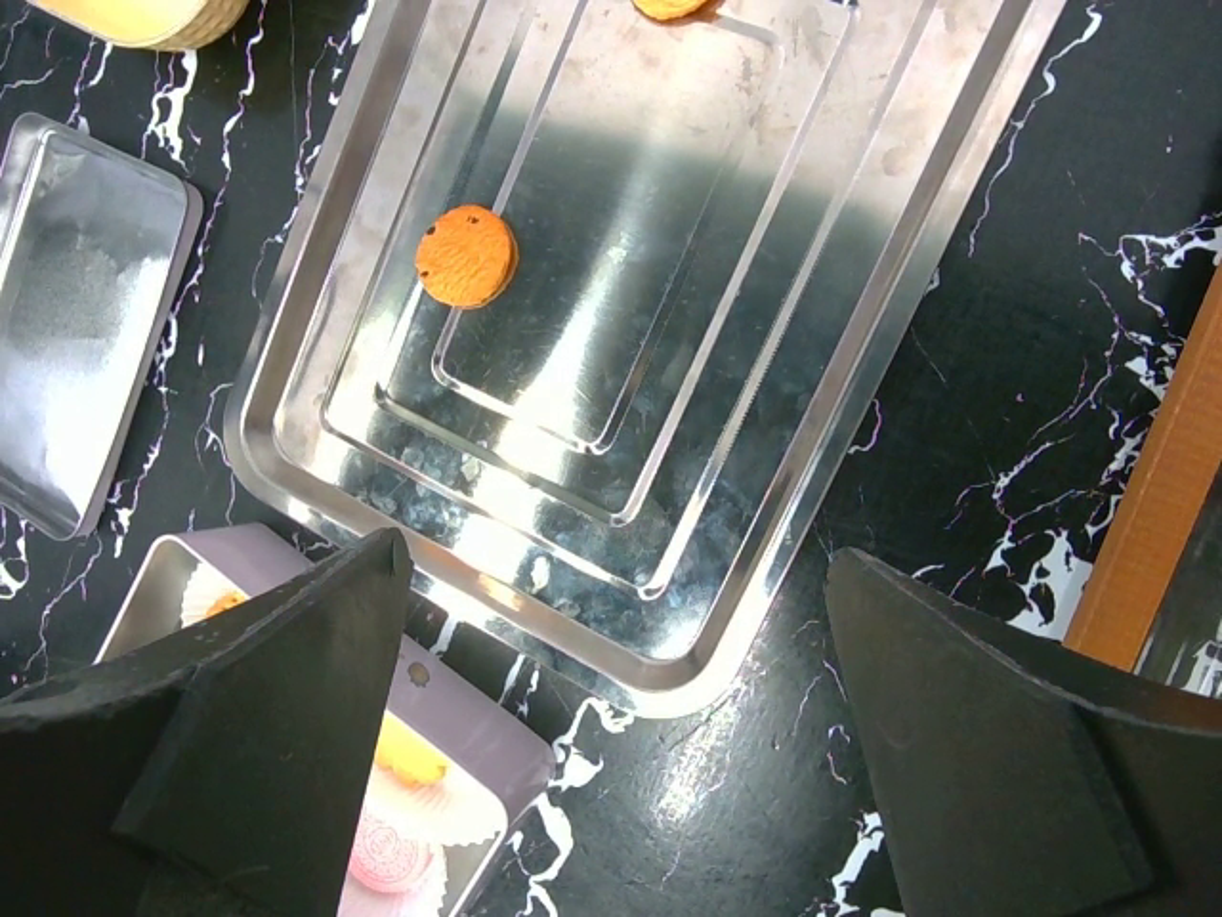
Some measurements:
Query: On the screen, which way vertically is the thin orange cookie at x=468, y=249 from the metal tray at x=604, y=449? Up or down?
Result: up
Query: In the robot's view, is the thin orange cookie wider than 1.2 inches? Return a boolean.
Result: True
